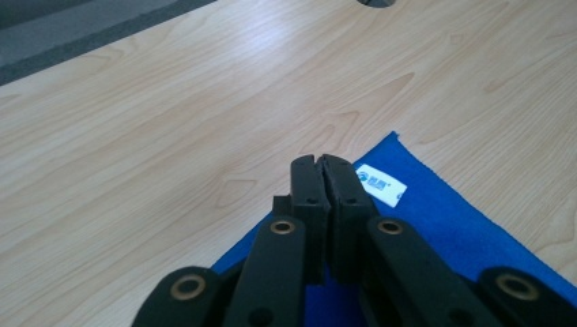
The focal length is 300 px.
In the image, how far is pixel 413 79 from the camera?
25.6cm

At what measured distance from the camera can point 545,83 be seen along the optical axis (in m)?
0.262

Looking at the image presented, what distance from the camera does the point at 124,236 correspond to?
178mm

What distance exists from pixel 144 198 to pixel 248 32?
17.7cm

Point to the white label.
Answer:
[381, 184]

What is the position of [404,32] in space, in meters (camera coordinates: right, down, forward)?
(0.113, -0.129, 0.287)

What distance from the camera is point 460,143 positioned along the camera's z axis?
0.736ft

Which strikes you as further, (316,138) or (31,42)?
(31,42)

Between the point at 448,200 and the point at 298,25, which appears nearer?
the point at 448,200

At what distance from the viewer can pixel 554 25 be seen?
306 millimetres

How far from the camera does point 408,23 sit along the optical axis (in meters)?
0.294

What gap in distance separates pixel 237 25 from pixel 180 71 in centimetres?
7.6

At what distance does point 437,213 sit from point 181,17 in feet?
0.912

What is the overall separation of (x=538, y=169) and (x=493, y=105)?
0.203 ft

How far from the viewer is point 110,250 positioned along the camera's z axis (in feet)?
0.568

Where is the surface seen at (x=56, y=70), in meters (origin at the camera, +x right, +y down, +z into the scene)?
(-0.191, -0.077, 0.240)

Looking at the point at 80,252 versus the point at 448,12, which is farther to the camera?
the point at 448,12

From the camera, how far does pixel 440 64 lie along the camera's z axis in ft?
0.877
